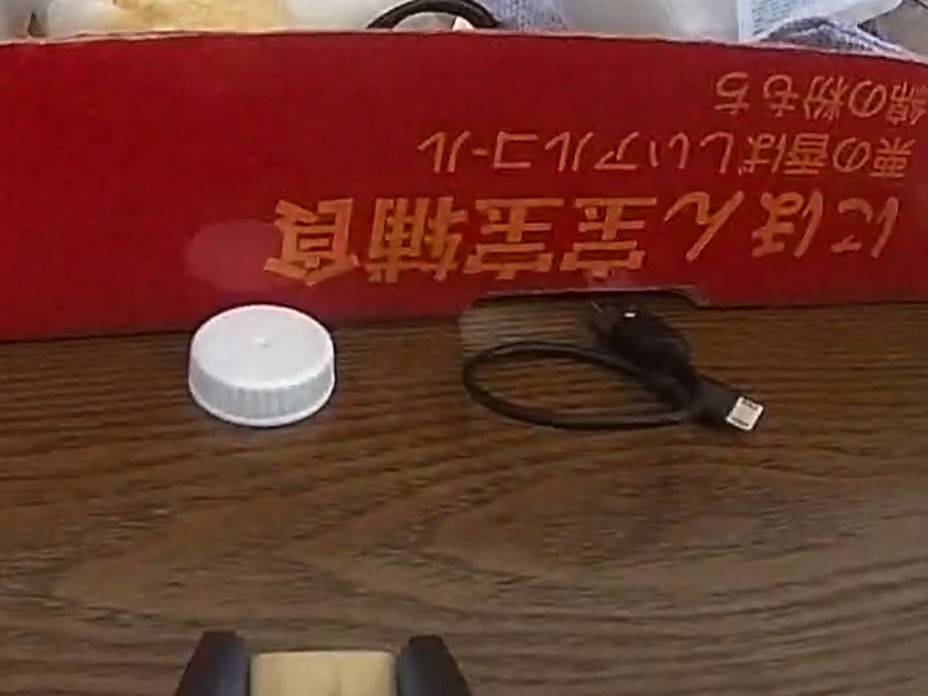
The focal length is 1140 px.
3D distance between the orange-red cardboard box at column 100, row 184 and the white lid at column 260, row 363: 2 inches
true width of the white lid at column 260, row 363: 1 inch
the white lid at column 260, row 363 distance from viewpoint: 9 inches
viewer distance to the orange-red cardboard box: 9 inches
